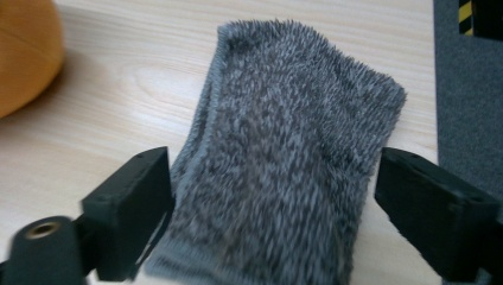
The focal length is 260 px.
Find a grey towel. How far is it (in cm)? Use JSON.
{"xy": [285, 143], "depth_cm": 11.4}
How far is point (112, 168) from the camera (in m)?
0.159
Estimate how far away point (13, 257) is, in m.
0.050
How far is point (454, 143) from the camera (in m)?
0.853
